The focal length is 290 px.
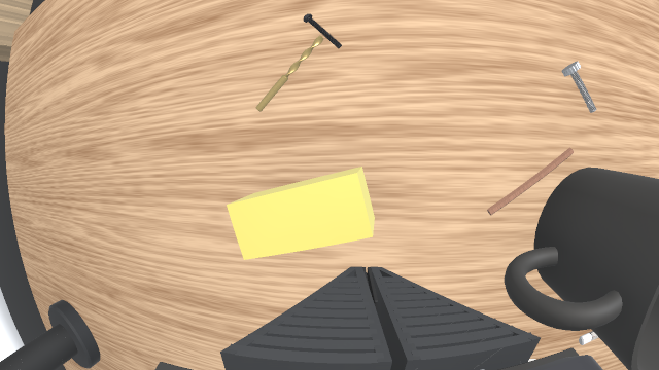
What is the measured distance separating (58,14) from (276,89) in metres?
0.294

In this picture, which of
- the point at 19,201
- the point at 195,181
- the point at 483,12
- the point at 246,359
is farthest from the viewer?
the point at 19,201

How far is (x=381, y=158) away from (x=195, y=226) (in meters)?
0.119

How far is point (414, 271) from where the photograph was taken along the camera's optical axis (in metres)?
0.147

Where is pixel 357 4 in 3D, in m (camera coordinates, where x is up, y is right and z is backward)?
(0.094, 0.015, -0.132)

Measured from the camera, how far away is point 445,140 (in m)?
0.135

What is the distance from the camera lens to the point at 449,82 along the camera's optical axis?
13.0 cm

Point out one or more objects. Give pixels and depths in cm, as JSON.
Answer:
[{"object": "mug", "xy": [597, 261], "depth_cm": 7.7}, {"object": "block", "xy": [304, 215], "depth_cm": 12.0}, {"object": "bolt", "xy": [321, 30], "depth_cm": 13.4}]

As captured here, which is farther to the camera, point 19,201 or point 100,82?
point 19,201

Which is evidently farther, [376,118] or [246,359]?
[376,118]

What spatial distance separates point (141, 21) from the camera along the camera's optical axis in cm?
15.5

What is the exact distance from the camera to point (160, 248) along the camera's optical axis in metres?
0.176

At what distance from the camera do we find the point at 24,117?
0.201 meters

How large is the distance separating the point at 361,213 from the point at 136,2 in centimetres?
22.0

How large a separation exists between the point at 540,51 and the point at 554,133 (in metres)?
0.045

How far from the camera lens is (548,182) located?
12.7 cm

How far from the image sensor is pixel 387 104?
137 mm

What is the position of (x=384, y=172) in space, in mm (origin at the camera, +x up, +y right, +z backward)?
(6, 27, -142)
